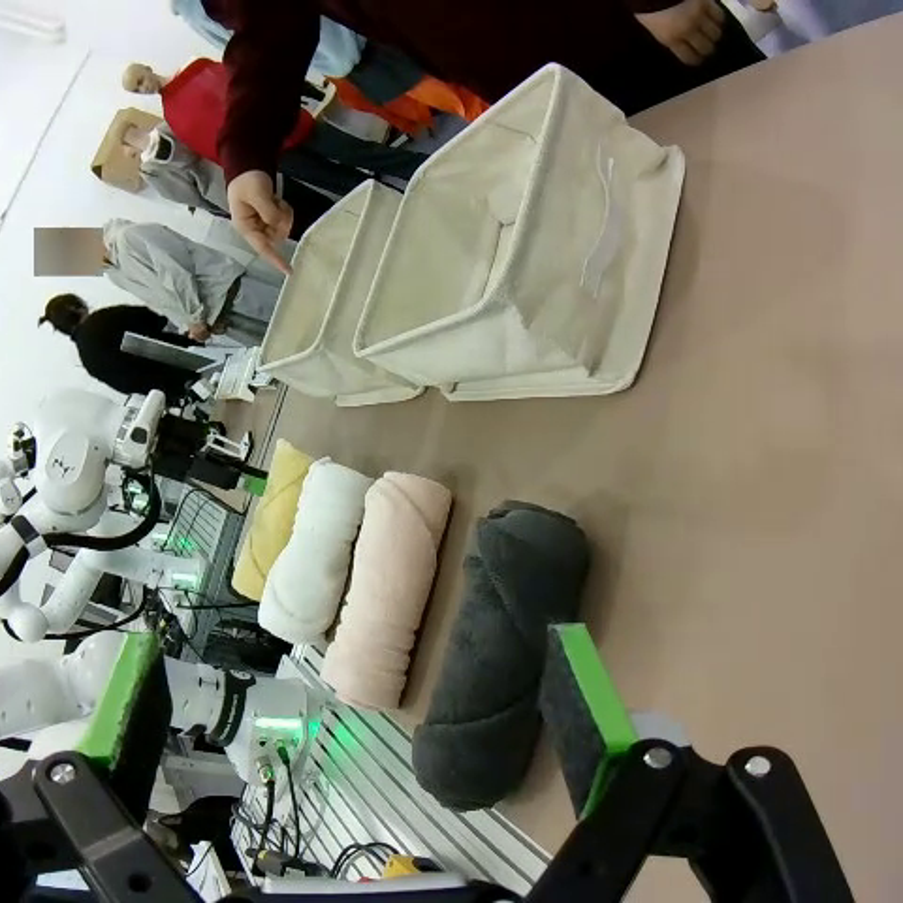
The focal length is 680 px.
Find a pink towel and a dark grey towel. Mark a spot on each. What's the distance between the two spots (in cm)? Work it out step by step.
Pink towel: at (365, 663), depth ~ 58.7 cm
Dark grey towel: at (525, 572), depth ~ 41.7 cm
Difference in the image plane ~ 14.8 cm
Depth difference = 58.7 - 41.7 = 17.0 cm
Total distance = sqrt(difference in the image plane**2 + depth difference**2) = sqrt(14.8**2 + 17.0**2) = 22.5 cm
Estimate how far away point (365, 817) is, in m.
0.838
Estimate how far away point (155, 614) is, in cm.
234.9
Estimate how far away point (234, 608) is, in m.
2.158
